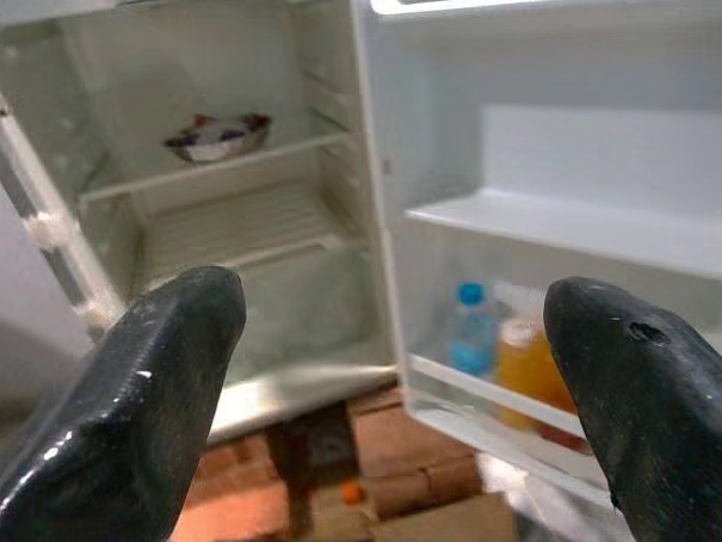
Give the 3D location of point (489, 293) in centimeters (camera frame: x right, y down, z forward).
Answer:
(14.4, 2.5, 54.1)

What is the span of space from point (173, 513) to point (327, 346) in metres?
0.783

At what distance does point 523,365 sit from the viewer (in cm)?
53.5

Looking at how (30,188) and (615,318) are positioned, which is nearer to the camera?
(615,318)

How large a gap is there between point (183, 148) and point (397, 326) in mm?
363

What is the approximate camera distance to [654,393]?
6.6 cm

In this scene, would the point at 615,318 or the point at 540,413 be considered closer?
the point at 615,318

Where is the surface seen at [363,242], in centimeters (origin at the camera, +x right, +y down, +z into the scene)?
(0.4, -4.6, 79.5)

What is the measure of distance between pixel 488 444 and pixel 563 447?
9.8cm

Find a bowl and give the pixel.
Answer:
(215,137)

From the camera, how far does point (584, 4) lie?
29.7cm

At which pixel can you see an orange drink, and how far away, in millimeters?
[528, 364], 532 millimeters

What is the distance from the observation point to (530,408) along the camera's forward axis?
1.709ft

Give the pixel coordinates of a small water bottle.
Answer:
(469, 328)

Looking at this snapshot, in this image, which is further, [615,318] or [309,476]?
[309,476]

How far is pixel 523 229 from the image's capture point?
1.443 ft

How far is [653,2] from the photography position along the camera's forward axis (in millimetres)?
279

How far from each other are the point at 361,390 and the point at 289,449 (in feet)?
0.589

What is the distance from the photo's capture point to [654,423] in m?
0.067

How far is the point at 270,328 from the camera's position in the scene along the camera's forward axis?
79.4 cm
